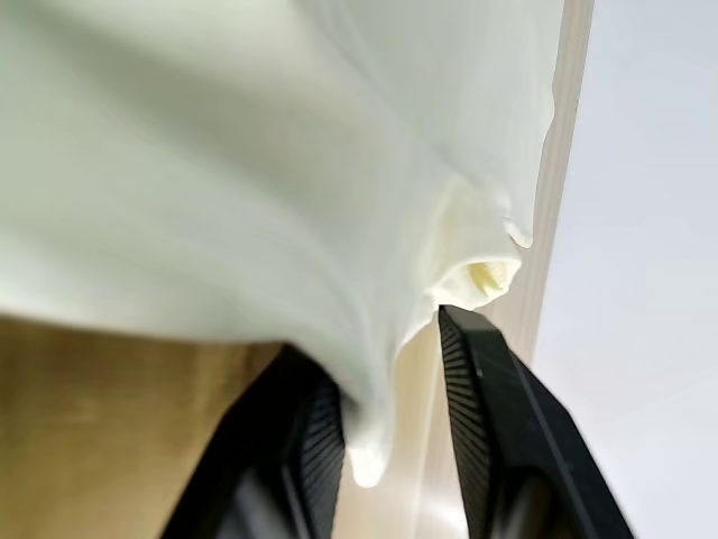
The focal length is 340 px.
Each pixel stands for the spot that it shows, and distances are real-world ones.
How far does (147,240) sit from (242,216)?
0.080 ft

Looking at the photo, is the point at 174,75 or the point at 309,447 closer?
the point at 309,447

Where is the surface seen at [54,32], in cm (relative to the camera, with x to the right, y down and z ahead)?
(-6.3, -5.3, 6.7)

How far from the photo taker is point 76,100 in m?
0.073

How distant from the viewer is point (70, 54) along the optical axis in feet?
0.231

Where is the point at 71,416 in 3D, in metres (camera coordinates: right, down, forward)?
(-0.062, 0.027, 0.072)

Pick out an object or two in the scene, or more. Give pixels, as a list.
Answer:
- fabric (224, 146)

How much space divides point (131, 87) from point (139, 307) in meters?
0.052

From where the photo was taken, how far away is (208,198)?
0.091 m

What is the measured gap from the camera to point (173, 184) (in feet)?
0.283

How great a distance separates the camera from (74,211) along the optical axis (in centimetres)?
7.3

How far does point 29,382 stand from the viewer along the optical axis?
6.7 cm

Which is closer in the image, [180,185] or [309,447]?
[309,447]

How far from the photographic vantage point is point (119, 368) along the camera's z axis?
3.01 inches

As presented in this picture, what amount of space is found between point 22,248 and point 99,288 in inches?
0.57

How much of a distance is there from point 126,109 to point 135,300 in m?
0.045

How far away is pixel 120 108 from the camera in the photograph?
3.11 inches
